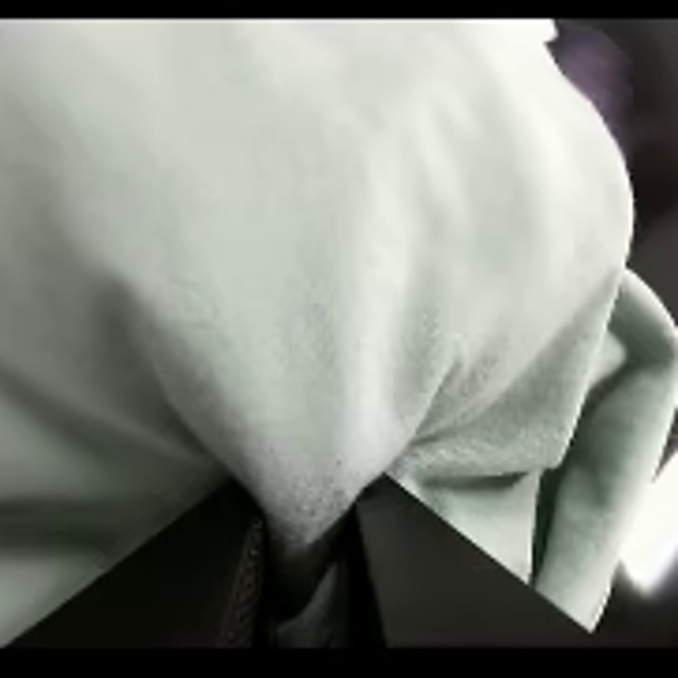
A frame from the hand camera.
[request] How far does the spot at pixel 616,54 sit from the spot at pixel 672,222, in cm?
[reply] 12.0cm
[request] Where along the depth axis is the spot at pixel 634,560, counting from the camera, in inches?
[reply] 21.3in
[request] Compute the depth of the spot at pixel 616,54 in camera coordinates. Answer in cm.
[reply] 61.2cm
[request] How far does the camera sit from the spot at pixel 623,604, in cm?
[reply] 52.9cm
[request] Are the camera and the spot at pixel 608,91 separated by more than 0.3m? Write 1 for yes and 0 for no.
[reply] 1
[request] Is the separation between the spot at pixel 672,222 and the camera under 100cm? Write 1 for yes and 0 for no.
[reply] 1
